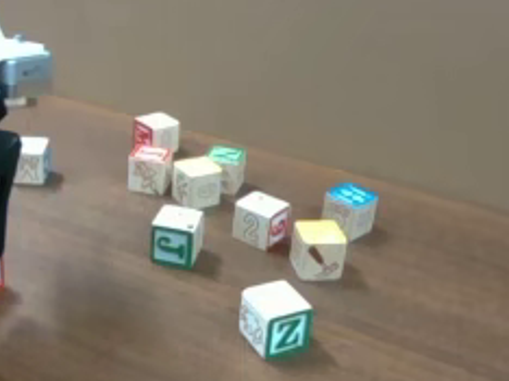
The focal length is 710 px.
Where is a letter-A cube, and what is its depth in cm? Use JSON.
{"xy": [275, 314], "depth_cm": 39.1}
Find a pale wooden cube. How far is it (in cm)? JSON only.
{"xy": [259, 210], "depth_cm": 50.4}
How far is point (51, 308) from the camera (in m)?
0.425
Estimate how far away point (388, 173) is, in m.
0.646
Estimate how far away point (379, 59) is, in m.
0.613
